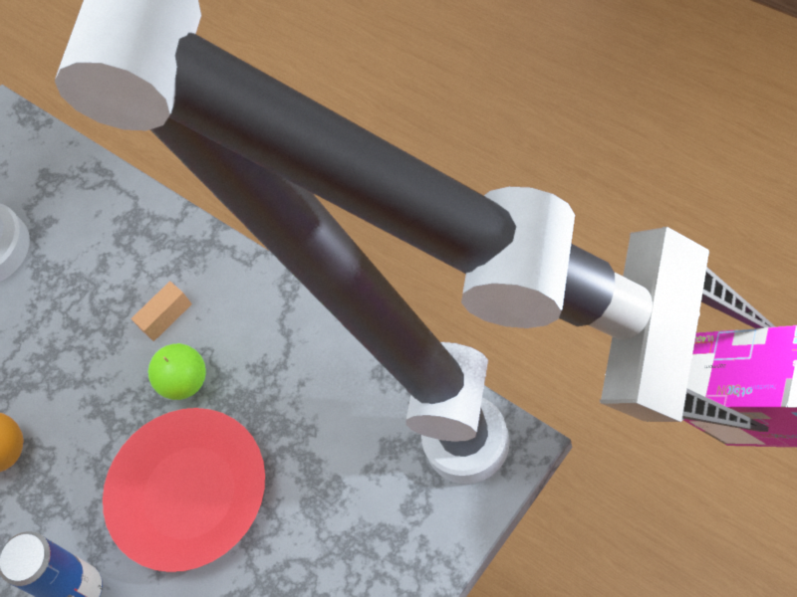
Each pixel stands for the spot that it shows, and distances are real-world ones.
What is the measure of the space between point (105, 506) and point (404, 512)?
32.3cm

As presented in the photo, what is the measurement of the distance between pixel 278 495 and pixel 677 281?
55.5 centimetres

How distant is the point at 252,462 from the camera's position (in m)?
1.269

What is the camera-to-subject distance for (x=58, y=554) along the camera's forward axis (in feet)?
3.811

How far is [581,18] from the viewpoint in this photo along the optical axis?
2591mm

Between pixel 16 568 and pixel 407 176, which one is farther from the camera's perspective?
pixel 16 568

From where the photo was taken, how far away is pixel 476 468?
1201mm

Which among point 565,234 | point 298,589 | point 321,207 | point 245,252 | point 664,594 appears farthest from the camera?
point 664,594

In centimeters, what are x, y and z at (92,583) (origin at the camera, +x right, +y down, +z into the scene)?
(-31.6, 29.4, 122.8)

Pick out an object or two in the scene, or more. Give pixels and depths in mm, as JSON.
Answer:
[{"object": "can", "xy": [47, 568], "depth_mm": 1139}, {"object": "plate", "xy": [183, 490], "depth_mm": 1284}]

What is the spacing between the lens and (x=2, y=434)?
129.9 centimetres

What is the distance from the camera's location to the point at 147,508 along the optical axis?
4.207ft

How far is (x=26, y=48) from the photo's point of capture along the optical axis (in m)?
2.862

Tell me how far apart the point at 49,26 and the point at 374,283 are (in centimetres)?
221.3

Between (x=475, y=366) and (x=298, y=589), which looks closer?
(x=475, y=366)

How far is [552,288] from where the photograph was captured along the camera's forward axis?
775 mm

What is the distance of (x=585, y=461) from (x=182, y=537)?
3.439 feet

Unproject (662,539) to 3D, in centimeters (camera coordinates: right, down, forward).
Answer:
(45.5, 41.7, 205.4)
